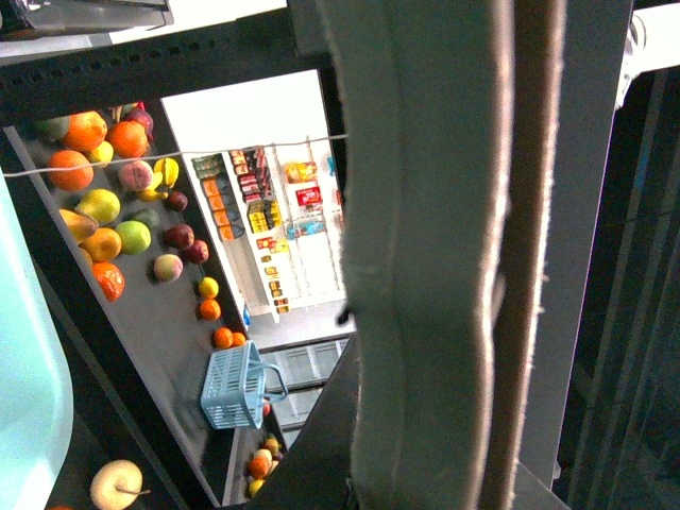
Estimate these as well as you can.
the spot at pixel <659, 49> camera depth = 56.2 centimeters
farther from lens, the spot at pixel <134, 128> or the spot at pixel <82, 170> = the spot at pixel <134, 128>
the spot at pixel <437, 19> vs the spot at pixel <114, 102> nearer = the spot at pixel <437, 19>
farther from lens, the spot at pixel <28, 489> or the spot at pixel <106, 478> = the spot at pixel <106, 478>
range the spot at pixel <114, 102> to the spot at pixel <437, 19> = 64.3 centimeters
